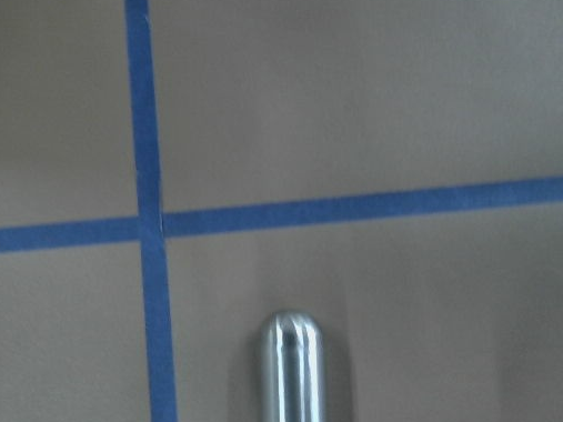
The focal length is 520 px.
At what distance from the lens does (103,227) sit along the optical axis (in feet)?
0.645

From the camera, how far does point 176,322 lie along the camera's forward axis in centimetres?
19.1

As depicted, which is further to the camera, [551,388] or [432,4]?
[432,4]

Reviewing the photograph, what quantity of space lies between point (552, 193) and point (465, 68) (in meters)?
0.058

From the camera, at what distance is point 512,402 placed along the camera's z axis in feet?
0.616

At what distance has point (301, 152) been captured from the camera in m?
0.201

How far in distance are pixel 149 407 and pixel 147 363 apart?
1.6 centimetres

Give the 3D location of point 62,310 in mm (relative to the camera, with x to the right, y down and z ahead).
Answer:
(-83, 38, 191)

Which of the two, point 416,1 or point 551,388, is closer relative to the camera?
point 551,388

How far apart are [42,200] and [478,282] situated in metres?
0.169

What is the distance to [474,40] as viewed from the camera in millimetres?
209

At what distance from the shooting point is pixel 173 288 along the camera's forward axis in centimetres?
19.3

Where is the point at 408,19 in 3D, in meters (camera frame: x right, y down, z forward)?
(0.050, -0.076, 0.210)

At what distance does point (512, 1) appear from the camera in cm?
21.1

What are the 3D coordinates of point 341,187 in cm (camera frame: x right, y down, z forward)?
(2.3, -0.9, 19.9)

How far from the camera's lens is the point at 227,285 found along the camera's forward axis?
0.193 metres

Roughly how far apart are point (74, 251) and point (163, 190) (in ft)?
0.135

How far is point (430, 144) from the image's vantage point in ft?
0.663

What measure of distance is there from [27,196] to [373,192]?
0.134 m
